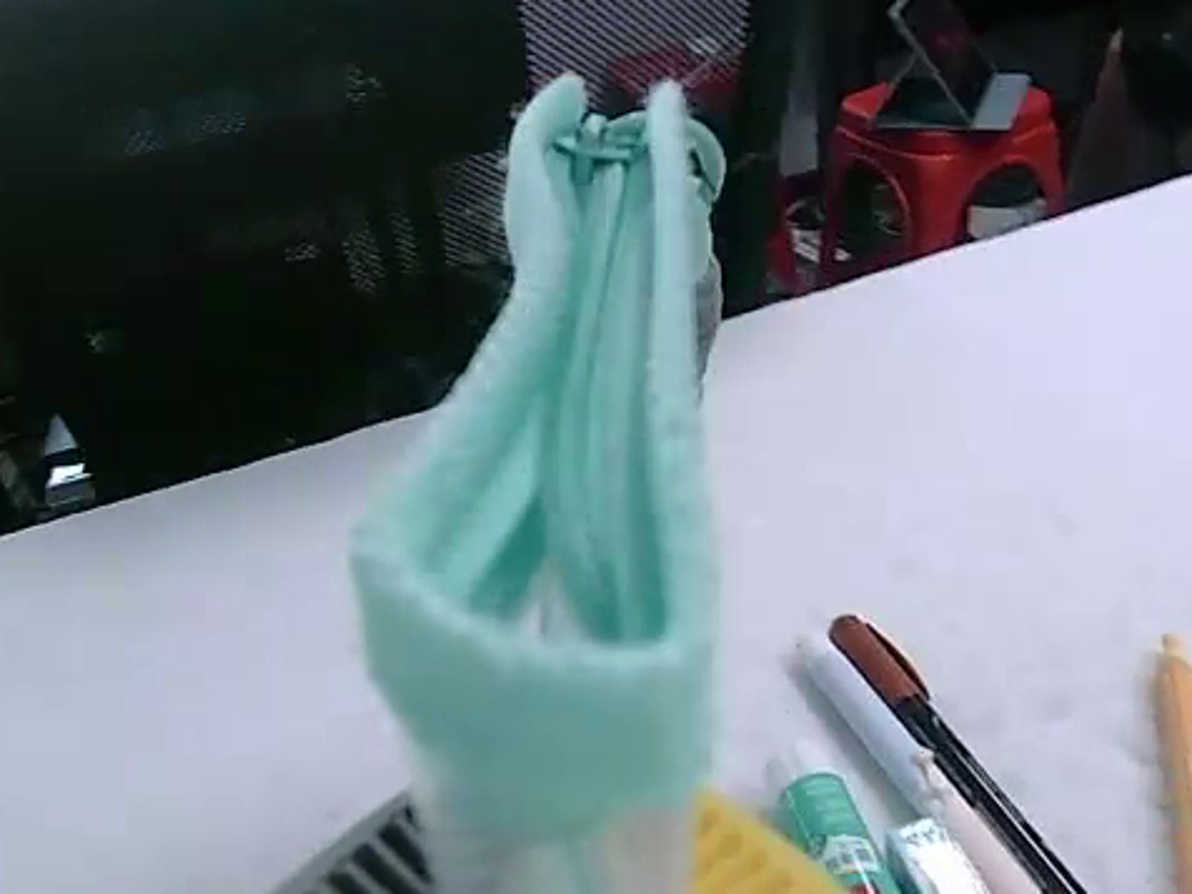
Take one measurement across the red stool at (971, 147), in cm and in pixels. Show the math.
Real size ≈ 31.3 cm
Edge pixels: (824, 192), (1052, 124)
Size in the image = √((1052 − 824)² + (192 − 124)²) = 238 px
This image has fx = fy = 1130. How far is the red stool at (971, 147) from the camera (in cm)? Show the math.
Depth = focal length × real size / size in the image = 1130 × 31.3 / 238 = 148.6 cm
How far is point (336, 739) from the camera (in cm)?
35.7
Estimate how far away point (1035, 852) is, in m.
0.291
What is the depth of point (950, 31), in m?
1.456
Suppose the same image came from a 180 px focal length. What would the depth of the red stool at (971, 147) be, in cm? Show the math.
Depth = focal length × real size / size in the image = 180 × 31.3 / 238 = 23.7 cm
